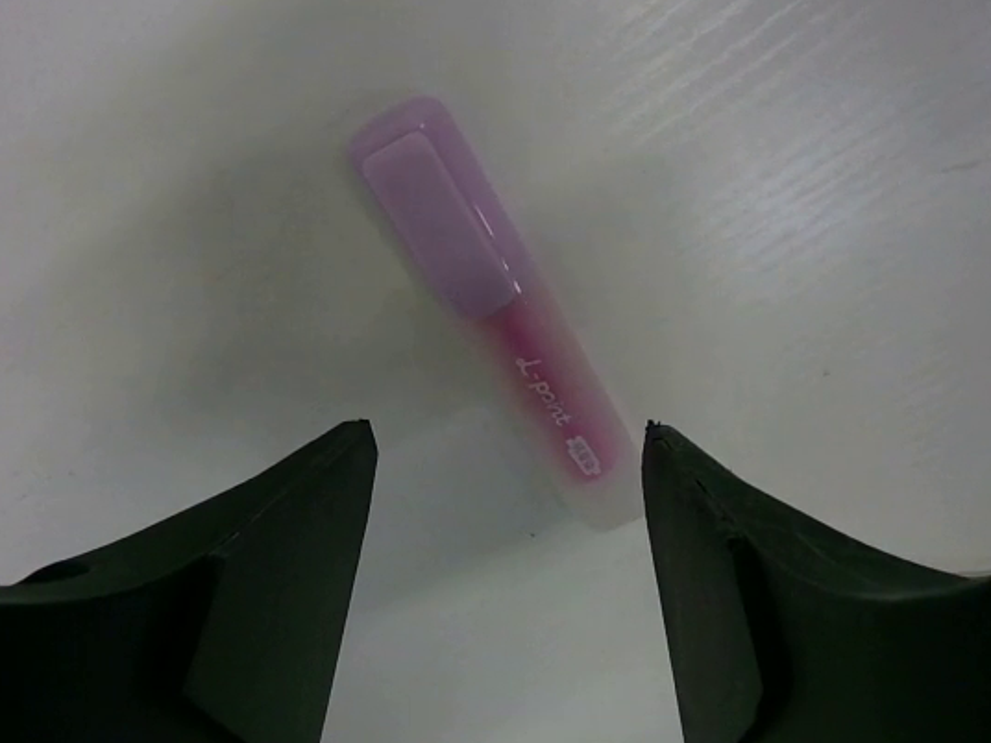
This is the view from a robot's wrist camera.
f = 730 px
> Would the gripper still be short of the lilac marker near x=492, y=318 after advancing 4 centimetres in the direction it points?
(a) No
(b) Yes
a
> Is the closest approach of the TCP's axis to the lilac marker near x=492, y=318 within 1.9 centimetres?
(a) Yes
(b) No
a
